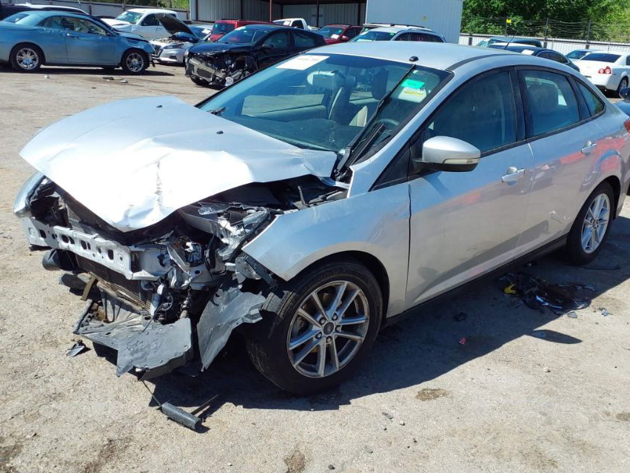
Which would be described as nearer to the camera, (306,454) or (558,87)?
(306,454)

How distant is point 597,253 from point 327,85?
121 inches

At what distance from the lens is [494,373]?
3.70 metres

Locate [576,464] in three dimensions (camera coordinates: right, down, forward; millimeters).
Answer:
(1280, 1115, 2949)

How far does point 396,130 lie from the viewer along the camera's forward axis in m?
3.54

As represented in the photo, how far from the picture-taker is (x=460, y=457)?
2.95m

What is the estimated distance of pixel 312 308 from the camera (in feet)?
10.5

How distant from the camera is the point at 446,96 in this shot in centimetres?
372

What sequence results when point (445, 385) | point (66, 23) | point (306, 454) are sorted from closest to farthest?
point (306, 454), point (445, 385), point (66, 23)

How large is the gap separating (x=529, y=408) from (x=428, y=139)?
163cm

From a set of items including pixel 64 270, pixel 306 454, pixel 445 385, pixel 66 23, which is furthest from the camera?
pixel 66 23

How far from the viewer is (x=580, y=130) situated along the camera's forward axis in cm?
481

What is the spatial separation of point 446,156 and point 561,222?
6.32 ft

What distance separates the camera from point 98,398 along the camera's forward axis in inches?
127

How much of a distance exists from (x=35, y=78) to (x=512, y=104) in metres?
13.9

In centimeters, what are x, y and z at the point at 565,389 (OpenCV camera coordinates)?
(149, 91, 357)

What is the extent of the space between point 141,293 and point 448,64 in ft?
7.88

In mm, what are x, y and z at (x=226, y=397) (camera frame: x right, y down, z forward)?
(-478, 871, 3319)

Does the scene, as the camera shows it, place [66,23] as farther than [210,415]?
Yes

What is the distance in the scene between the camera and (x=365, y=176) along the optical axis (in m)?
3.28

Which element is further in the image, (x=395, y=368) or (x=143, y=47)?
(x=143, y=47)

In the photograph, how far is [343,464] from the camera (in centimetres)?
286

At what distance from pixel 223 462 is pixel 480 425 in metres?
1.35
